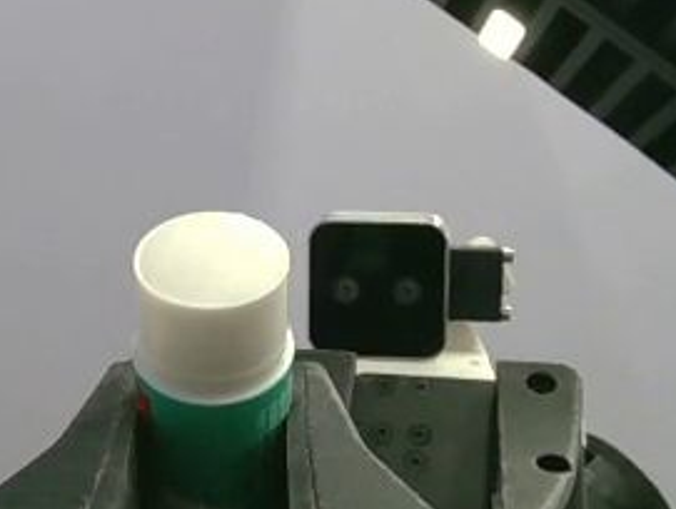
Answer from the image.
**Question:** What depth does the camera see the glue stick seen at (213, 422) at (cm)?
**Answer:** About 11.8 centimetres

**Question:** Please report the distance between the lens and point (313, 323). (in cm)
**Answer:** About 29.4 centimetres

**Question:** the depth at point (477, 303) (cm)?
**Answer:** About 29.1 centimetres

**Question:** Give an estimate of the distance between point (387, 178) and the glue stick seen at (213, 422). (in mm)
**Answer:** About 739 millimetres

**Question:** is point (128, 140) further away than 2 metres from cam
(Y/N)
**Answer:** N

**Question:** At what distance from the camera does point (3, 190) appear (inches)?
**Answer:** About 32.8 inches

